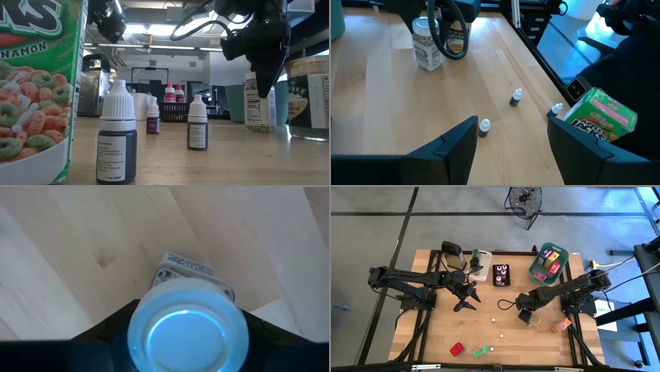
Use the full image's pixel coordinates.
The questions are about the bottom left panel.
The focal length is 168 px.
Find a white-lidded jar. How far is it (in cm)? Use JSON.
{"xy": [187, 326], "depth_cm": 5.7}
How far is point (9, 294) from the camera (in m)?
0.183
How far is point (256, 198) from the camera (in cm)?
14.0
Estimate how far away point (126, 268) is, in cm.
16.4
